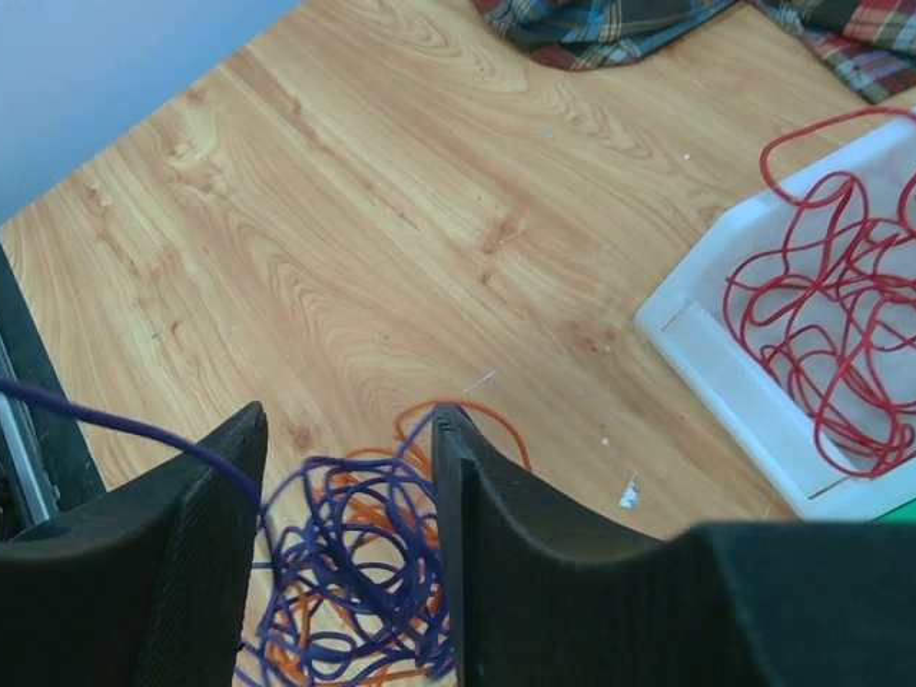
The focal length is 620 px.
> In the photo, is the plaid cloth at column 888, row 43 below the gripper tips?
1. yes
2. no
2. no
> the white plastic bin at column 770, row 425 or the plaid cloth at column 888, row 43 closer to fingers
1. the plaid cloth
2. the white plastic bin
2. the white plastic bin
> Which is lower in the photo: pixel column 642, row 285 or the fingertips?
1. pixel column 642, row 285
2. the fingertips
2. the fingertips
